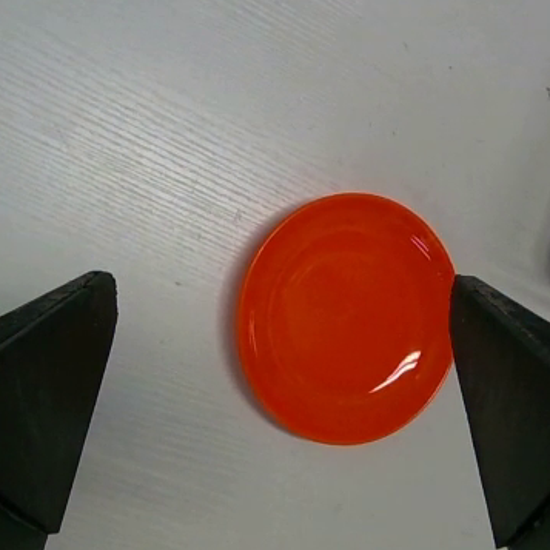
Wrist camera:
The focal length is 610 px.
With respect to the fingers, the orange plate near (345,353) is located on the right.
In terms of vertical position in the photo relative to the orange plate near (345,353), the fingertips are further up.
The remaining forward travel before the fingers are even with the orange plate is 9.0 cm.
